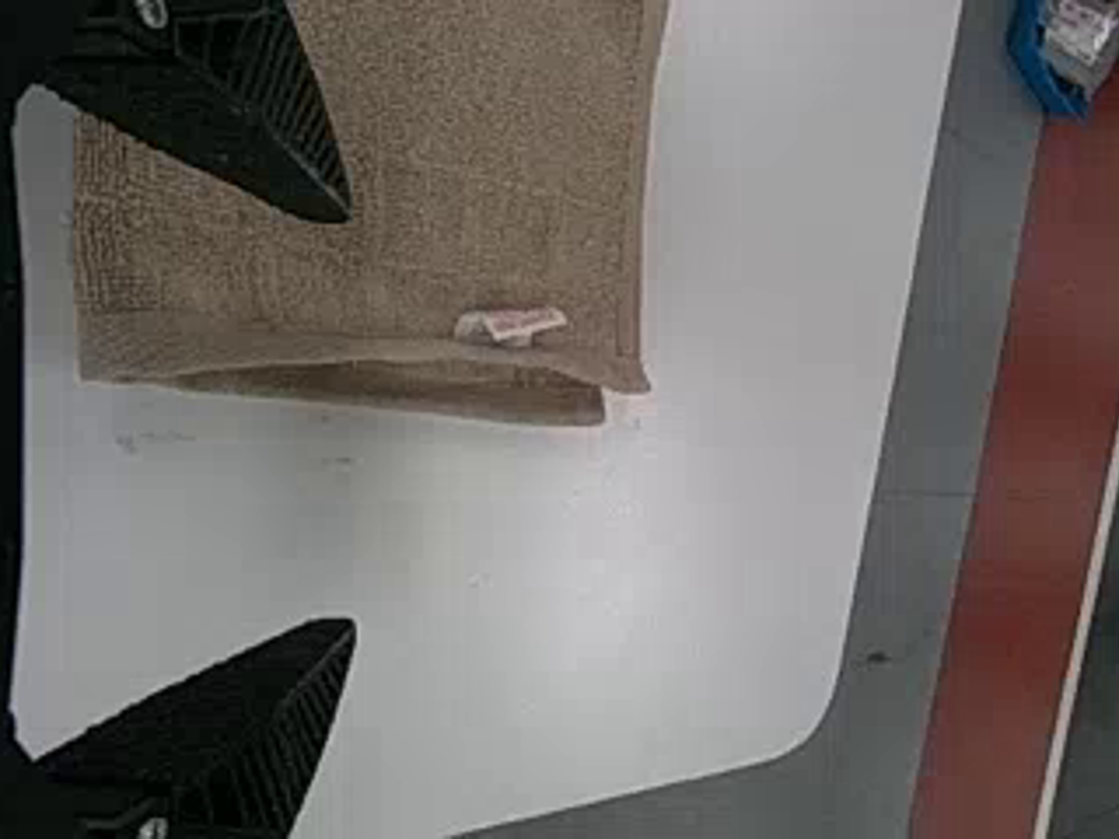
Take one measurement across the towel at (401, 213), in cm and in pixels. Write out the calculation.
Real size: about 17.3 cm
Edges: (75, 213), (641, 213)
Size in pixels = 641 - 75 = 566 px
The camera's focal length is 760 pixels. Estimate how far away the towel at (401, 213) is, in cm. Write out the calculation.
Depth = focal length * real size / size in pixels = 760 * 17.3 / 566 = 23.2 cm
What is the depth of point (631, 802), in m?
1.43
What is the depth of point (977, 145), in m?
1.80
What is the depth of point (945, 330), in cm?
183.1
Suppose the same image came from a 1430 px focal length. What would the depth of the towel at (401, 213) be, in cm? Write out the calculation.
Depth = focal length * real size / size in pixels = 1430 * 17.3 / 566 = 43.7 cm
